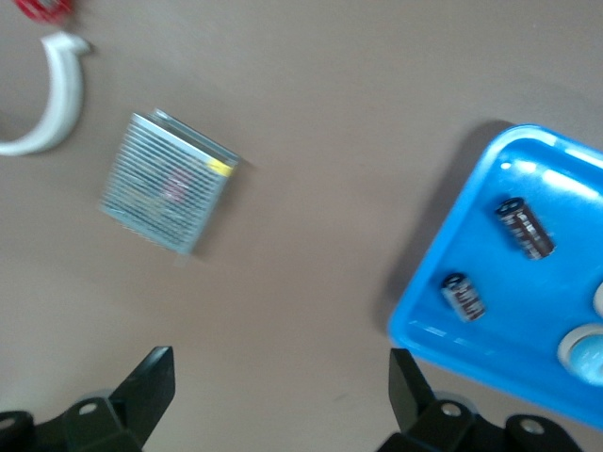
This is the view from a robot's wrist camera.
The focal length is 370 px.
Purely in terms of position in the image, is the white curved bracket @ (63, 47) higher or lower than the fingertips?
In the image, the white curved bracket @ (63, 47) appears higher than the fingertips.
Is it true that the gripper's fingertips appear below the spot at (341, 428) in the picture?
No.
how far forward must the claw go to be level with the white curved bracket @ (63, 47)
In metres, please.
Approx. 0.20 metres.
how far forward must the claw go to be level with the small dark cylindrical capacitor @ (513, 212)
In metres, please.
Approx. 0.19 metres.
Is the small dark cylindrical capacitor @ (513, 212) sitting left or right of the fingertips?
right
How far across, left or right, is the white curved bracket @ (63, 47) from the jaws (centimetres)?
22 centimetres left, approximately.
